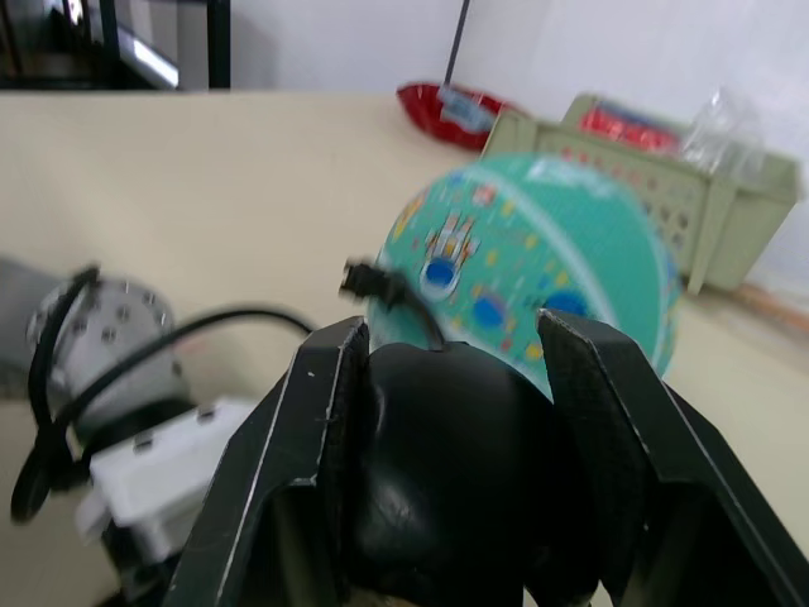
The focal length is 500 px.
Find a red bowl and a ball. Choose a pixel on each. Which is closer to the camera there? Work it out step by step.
Red bowl: pixel (420, 100), depth: about 77.1 cm
Ball: pixel (512, 237), depth: about 21.6 cm
Comparison: 21.6 < 77.1
Answer: ball
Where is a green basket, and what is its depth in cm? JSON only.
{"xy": [717, 221], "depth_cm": 44.4}
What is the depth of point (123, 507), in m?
0.137
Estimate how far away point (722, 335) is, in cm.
43.9
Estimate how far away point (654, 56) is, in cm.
70.8
